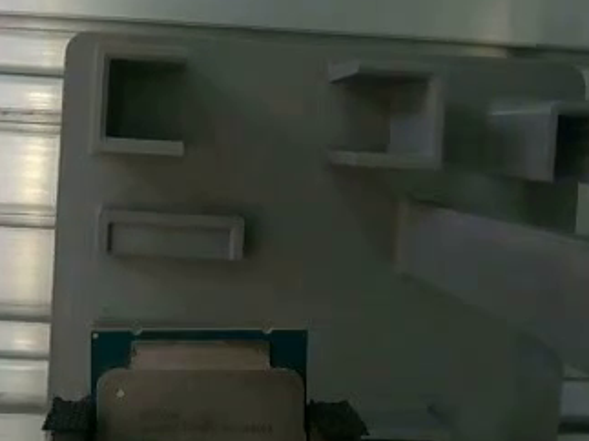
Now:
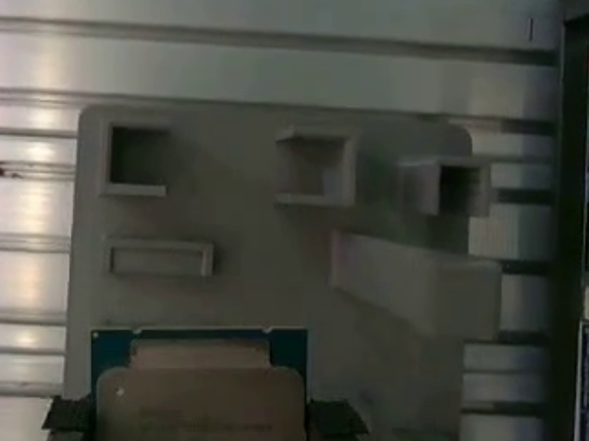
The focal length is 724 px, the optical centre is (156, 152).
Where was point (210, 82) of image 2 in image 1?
[241, 4]
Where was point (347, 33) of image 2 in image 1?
out of view
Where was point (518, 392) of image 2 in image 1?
out of view
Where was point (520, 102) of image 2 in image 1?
out of view
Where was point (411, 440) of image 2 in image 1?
out of view
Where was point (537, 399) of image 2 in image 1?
out of view
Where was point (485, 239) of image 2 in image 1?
out of view
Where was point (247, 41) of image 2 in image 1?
out of view
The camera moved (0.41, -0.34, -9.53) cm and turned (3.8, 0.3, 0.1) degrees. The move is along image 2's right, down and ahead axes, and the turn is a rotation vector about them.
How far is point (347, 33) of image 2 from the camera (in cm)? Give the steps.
Match in image 1: out of view, so can't triangulate
Estimated depth ≈ 40.2 cm
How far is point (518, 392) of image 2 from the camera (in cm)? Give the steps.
Match in image 1: out of view, so can't triangulate
Estimated depth ≈ 40.2 cm
